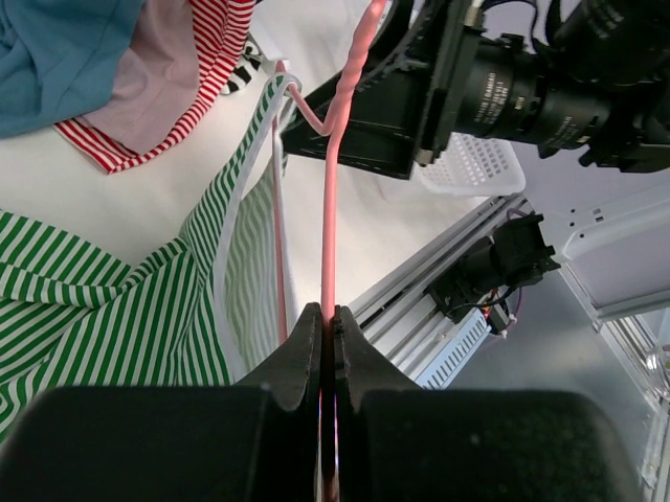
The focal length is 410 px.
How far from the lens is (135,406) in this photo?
0.033 m

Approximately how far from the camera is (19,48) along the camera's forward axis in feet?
1.244

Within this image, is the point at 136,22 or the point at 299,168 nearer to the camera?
the point at 136,22

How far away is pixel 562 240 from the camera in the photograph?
51.2 cm

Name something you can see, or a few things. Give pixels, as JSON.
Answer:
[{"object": "pink hanger", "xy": [327, 209]}]

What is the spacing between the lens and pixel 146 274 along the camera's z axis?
38.0 cm

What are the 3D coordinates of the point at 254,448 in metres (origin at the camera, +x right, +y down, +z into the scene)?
(-0.007, 0.016, 0.034)

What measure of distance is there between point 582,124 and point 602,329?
0.731 m

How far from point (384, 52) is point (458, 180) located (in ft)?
1.607

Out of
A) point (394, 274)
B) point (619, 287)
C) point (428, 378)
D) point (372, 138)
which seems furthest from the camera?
point (619, 287)

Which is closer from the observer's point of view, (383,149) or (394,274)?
(383,149)

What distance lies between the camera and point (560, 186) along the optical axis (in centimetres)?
81.0

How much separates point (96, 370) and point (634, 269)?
2.930ft

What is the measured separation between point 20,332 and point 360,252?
0.378 metres

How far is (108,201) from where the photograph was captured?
40.7cm

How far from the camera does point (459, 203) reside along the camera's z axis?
73.1 centimetres

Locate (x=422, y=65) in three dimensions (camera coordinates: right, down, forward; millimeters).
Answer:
(47, -103, 220)

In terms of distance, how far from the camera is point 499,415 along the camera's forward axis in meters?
0.032
